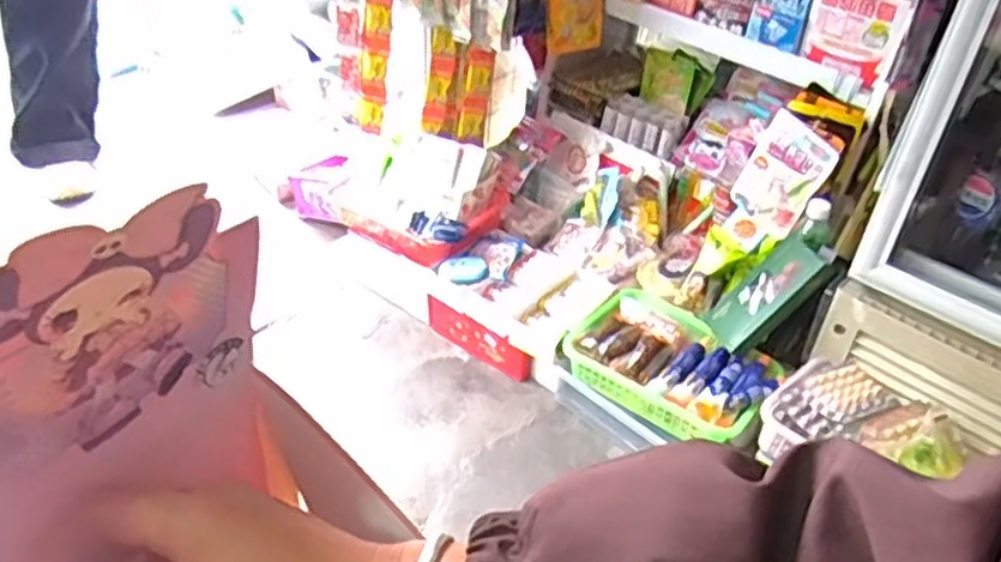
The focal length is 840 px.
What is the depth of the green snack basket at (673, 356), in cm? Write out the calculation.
Edges: (568, 331), (755, 435)
Real size ≈ 30.9 cm
Size in the image = √((755 − 568)² + (435 − 331)²) = 214 px
Distance = focal length × real size ÷ size in the image = 840 × 30.9 ÷ 214 = 121.3 cm
